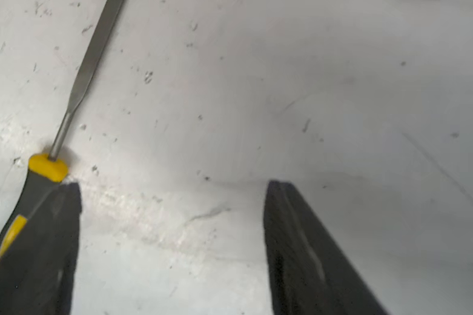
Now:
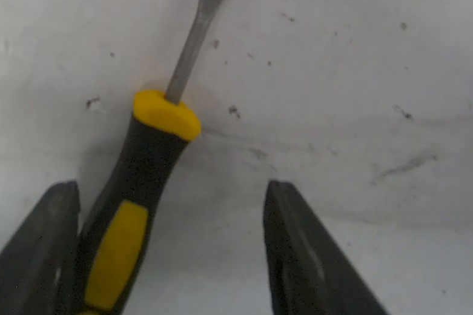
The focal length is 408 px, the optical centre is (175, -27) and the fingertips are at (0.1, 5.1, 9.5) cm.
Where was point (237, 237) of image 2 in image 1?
[97, 254]
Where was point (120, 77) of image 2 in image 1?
[31, 145]
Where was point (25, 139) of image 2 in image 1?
out of view
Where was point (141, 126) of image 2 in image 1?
[35, 175]
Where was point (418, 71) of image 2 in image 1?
[212, 148]
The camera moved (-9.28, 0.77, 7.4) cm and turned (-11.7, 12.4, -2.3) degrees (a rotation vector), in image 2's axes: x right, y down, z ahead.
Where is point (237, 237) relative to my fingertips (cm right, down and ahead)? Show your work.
Same point in image 1: (97, 254)
Lens distortion: small
With the camera's turn undone = (97, 254) rotated by (11.7, -12.4, 2.3) degrees = (5, 154)
Disparity in x = 5 - 237 = -232 px
Pixels from centre = 5 - 175 = -170 px
Depth = (focal length * move right - pixels from centre * move ahead) / disparity = (408 * (-9.28) - (-170) * 7.4) / (-232) = (-3786.24 - (-1258)) / (-232) = -2528.24 / (-232) = 10.9 cm
Right of the camera: about 1.7 cm
Down from the camera: about 6.6 cm
Offset = (right, down, depth) - fingertips = (1.7, 6.6, 10.9) - (0.1, 5.1, 9.5) = (1.6, 1.5, 1.4) cm
Between the fingers? no
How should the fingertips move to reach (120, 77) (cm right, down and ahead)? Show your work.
Same point in image 1: (31, 145)
Lens distortion: small
With the camera's turn undone = (31, 145) rotated by (11.7, -12.4, 2.3) degrees = (-71, 58)
Disparity in x = -71 - 120 = -191 px
Pixels from centre = -71 - 175 = -246 px
Depth = (focal length * move right - pixels from centre * move ahead) / disparity = (408 * (-9.28) - (-246) * 7.4) / (-191) = (-3786.24 - (-1820.4)) / (-191) = -1965.84 / (-191) = 10.3 cm
Right of the camera: about -1.4 cm
Down from the camera: about 2.4 cm
Offset = (right, down, depth) - fingertips = (-1.4, 2.4, 10.3) - (0.1, 5.1, 9.5) = (-1.5, -2.7, 0.8) cm
Between the fingers? no
